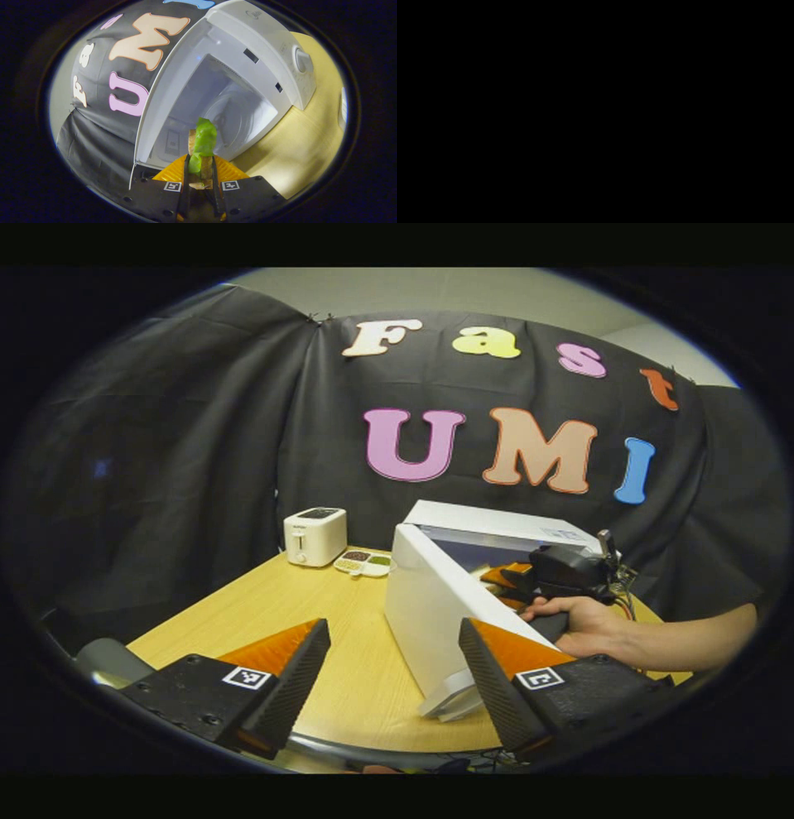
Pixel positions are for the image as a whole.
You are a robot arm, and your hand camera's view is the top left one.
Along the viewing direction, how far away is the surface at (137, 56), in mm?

333 millimeters.

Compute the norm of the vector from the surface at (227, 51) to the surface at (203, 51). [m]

0.028 meters.

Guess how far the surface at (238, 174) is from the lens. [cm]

7.6 centimeters.

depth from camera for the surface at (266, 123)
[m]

0.173 meters.

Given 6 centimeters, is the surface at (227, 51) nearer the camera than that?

No.

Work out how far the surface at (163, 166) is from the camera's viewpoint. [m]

0.188 meters.

